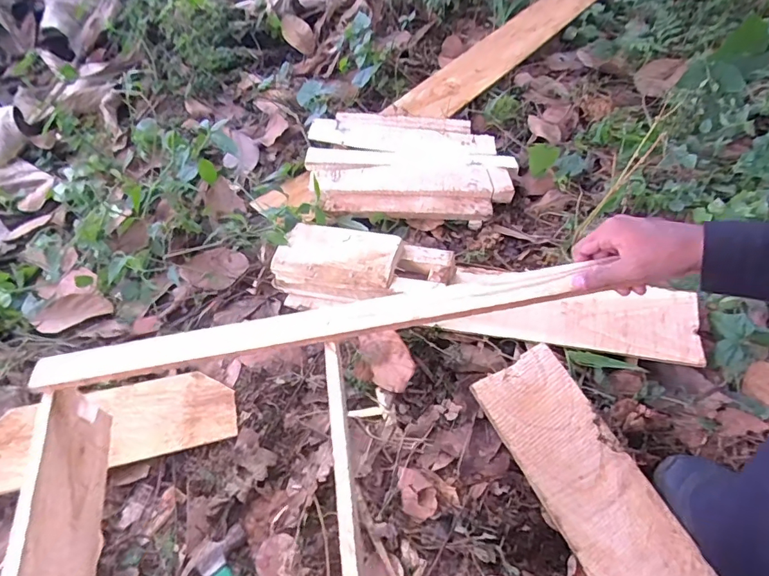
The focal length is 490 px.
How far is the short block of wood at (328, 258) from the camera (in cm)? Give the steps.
Edges: (272, 258), (393, 274)
Physical span ≈ 18.8 cm
Span in pixels = √((393 − 272)² + (274 − 258)²) = 122 px
Distance = focal length × physical span / span in pixels = 490 × 18.8 / 122 = 75.5 cm
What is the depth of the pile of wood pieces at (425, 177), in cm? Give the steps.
Edges: (306, 153), (518, 169)
Physical span ≈ 38.4 cm
Span in pixels = √((518 − 306)² + (169 − 153)²) = 213 px
Distance = focal length × physical span / span in pixels = 490 × 38.4 / 213 = 88.3 cm
